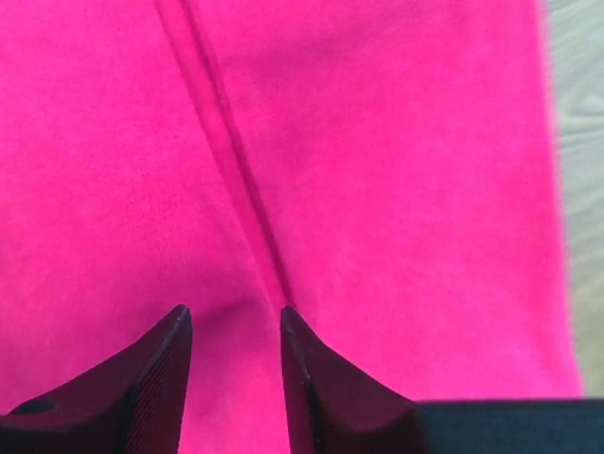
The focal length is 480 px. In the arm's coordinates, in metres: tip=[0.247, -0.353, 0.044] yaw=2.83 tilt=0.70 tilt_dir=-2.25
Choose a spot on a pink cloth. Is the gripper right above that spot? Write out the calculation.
Pink cloth: pixel (107, 141)
Where the gripper would land: (218, 299)
Gap right in the picture ≈ -0.033 m
Gap up in the picture ≈ 0.053 m
Picture right, in the arm's axes = (cos(yaw), sin(yaw)) = (cos(2.83), sin(2.83)) = (-0.952, 0.307)
Picture up, in the arm's axes = (-sin(yaw), cos(yaw)) = (-0.307, -0.952)
Move = gap right × picture right + gap up × picture up = -0.033 × (-0.952, 0.307) + 0.053 × (-0.307, -0.952) = (0.015, -0.061) m
New position = tip + move = (0.247, -0.353) + (0.015, -0.061) = (0.262, -0.414) m
Length of the move = √(0.015² + (-0.061)²) = 0.063 m
Lined up (within 0.02 m)? 0.063 ≥ 0.02, so no
